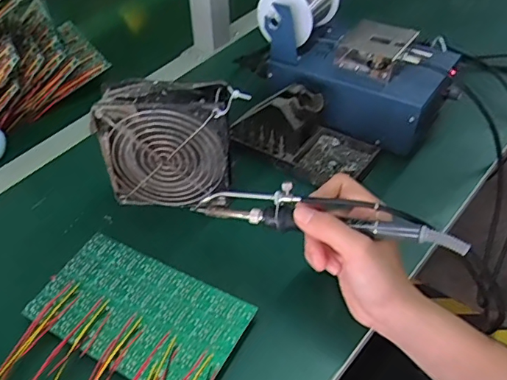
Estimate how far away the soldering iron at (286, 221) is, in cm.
37.1
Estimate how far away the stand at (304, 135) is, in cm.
50.7
